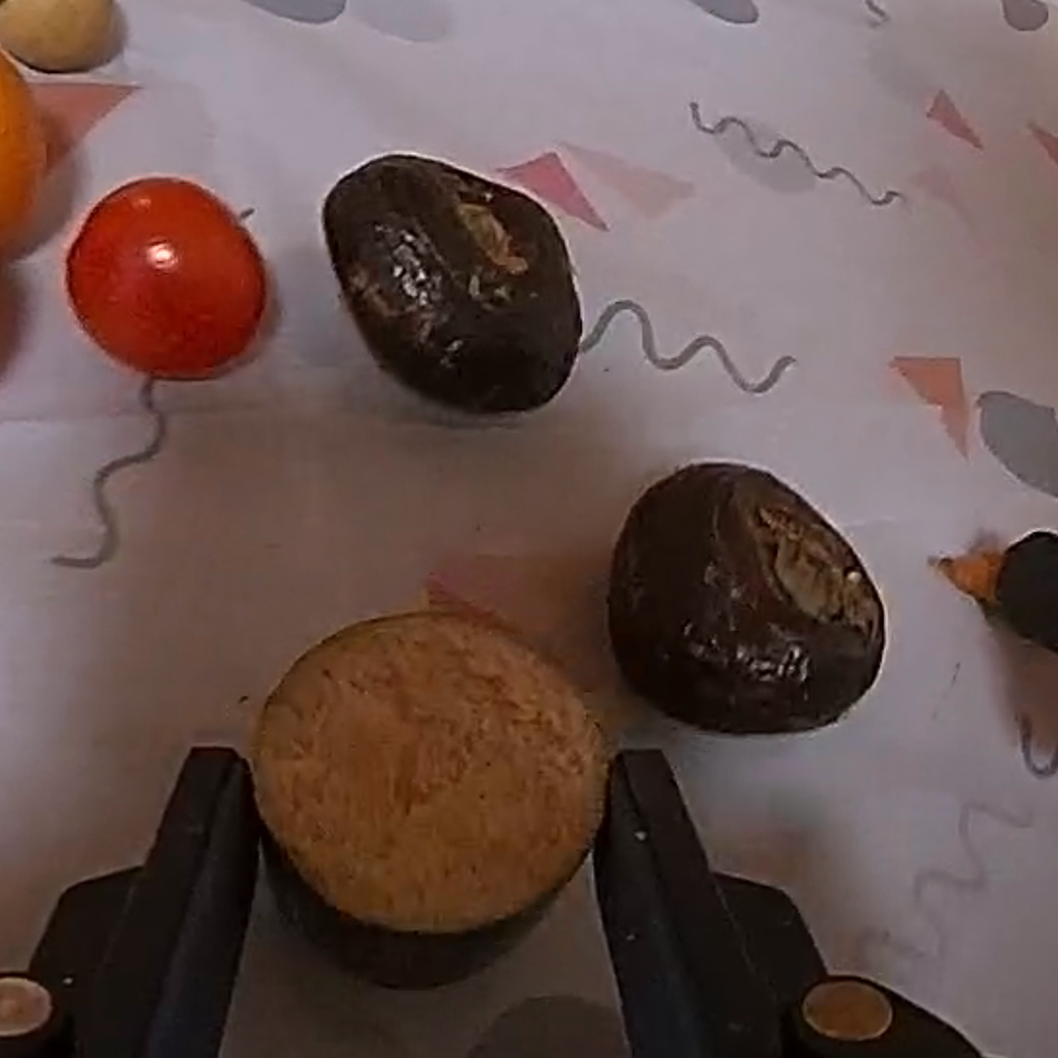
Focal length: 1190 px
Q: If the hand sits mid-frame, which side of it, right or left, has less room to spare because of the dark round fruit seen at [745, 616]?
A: right
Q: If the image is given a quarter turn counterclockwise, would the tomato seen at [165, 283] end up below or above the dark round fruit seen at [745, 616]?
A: below
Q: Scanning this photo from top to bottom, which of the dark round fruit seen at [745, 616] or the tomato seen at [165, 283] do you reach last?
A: the dark round fruit
